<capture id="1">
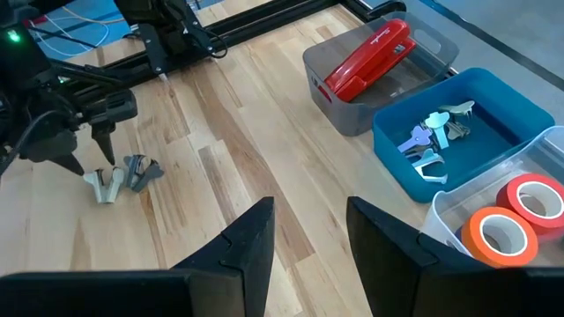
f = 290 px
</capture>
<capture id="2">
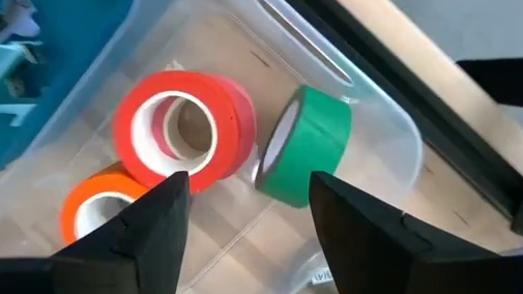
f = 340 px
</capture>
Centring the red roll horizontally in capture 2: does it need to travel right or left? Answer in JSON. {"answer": "right"}
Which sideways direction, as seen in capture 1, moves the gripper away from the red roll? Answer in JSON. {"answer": "left"}
